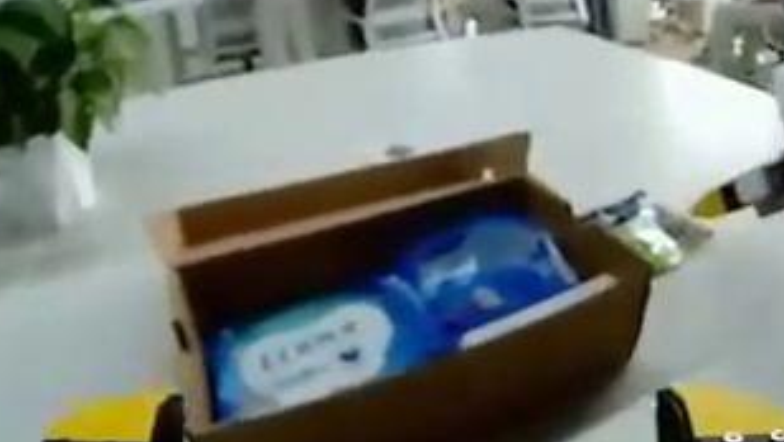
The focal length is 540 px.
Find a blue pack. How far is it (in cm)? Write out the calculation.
Location: (488, 265)
Opposite edges: (420, 297), (552, 236)
Span in pixels = √((552 - 420)² + (297 - 236)²) = 145 px
Real span ≈ 10.9 cm
Distance = focal length × real span / span in pixels = 540 × 10.9 / 145 = 40.6 cm
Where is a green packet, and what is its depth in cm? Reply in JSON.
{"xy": [650, 227], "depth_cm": 51.0}
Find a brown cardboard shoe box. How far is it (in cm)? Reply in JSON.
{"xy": [257, 252], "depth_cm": 36.8}
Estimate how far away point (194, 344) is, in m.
0.31
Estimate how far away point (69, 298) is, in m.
0.45
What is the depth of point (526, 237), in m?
0.40
